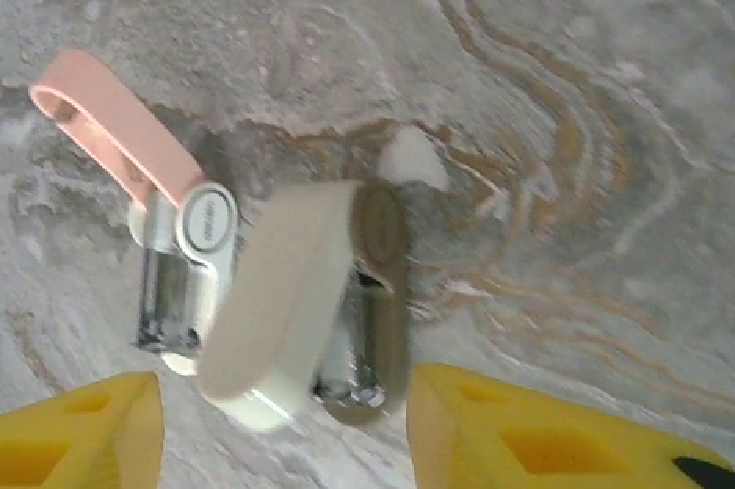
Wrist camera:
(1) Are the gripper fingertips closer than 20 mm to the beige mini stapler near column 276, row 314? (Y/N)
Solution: N
